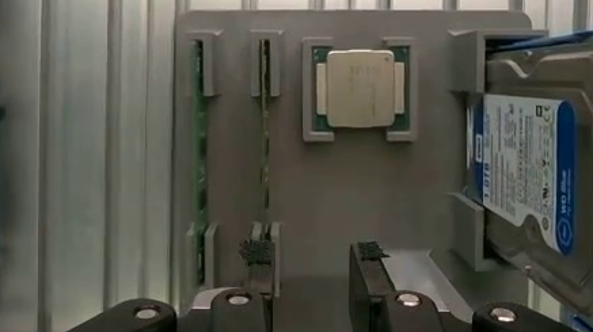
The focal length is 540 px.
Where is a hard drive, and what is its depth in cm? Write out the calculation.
Pixel: (585, 199)
Edges: (583, 42), (583, 317)
Size in pixels = 317 − 42 = 275 px
True size ≈ 9.9 cm
Depth = focal length × true size ÷ size in pixels = 540 × 9.9 ÷ 275 = 19.4 cm
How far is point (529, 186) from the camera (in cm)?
23.1
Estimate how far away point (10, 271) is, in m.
0.319
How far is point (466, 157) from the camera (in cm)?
31.4
